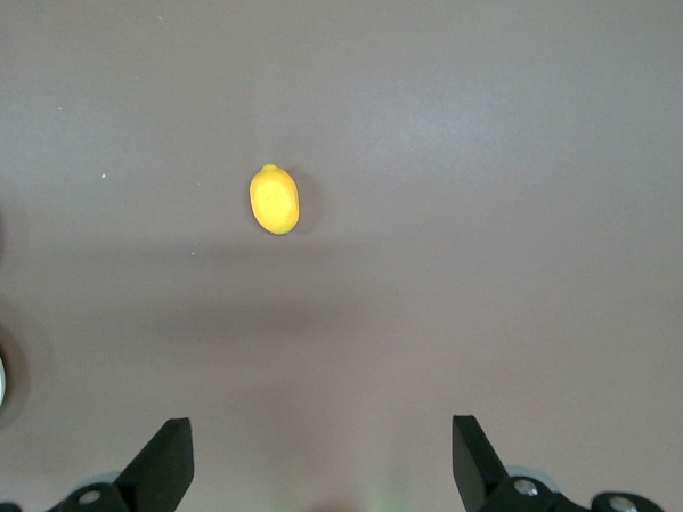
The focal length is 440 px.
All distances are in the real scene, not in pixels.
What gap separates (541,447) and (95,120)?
80.1 centimetres

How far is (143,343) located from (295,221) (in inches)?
12.05

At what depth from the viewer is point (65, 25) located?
0.583m

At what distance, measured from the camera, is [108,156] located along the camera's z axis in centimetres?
61.1

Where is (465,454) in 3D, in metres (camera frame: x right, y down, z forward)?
(0.037, 0.059, 0.128)

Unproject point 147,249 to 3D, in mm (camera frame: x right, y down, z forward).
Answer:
(-276, -10, 633)

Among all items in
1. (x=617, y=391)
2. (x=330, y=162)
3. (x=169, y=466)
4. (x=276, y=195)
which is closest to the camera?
(x=169, y=466)

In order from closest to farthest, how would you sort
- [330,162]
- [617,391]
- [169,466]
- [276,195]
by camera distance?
[169,466], [276,195], [330,162], [617,391]

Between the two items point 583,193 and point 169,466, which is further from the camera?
point 583,193

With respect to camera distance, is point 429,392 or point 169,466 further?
point 429,392

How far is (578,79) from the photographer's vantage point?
22.22 inches

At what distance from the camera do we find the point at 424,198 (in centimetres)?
60.2

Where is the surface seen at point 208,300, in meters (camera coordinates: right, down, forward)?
(-0.193, 0.065, 0.643)

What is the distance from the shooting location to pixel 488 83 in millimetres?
571

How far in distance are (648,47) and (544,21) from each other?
13.7 centimetres

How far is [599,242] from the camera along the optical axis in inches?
23.66

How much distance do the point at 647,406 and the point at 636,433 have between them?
1.84 inches

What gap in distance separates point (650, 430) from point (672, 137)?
1.412 ft

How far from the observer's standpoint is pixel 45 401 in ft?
2.250

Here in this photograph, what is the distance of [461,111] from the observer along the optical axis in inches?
22.78

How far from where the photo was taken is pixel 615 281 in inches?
23.99

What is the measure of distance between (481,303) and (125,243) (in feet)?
1.689
